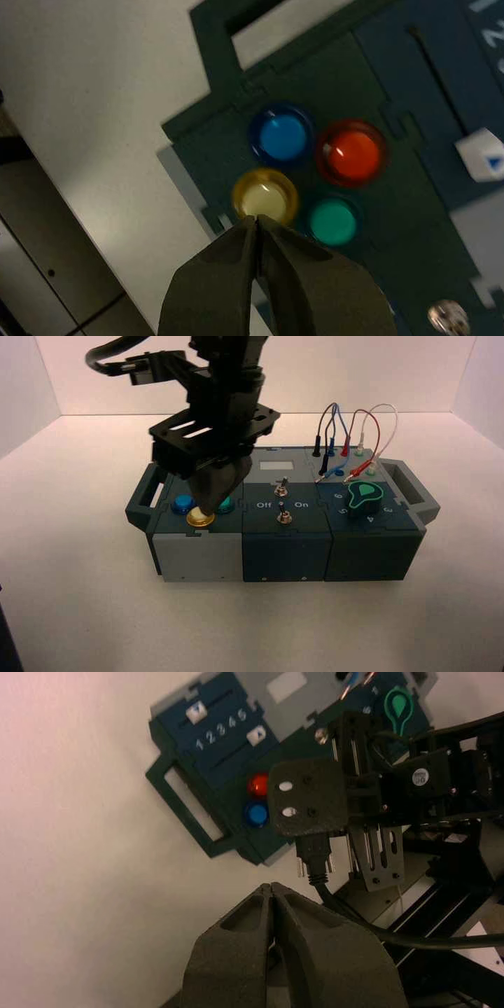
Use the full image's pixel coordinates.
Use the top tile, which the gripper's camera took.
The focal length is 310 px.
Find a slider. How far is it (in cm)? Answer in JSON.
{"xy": [487, 154], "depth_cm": 12.6}
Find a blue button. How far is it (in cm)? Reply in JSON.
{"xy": [283, 135], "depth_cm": 13.9}
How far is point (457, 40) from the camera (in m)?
0.13
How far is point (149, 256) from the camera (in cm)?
26.6
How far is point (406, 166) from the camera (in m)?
0.14
